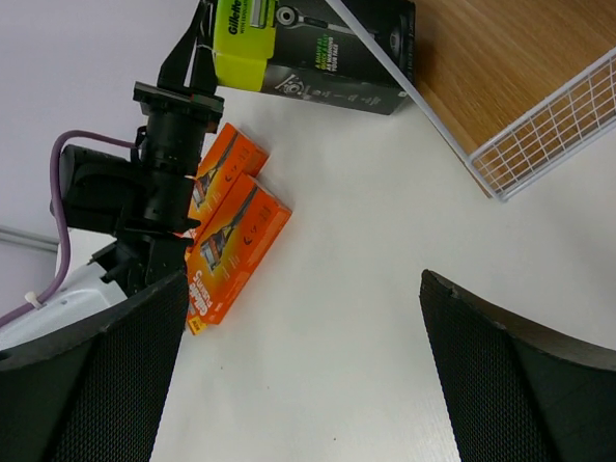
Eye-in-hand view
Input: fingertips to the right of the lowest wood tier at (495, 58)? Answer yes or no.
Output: No.
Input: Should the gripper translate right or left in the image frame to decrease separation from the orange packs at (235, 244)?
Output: Left.
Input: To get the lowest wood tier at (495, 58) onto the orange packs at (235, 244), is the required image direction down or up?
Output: Down.
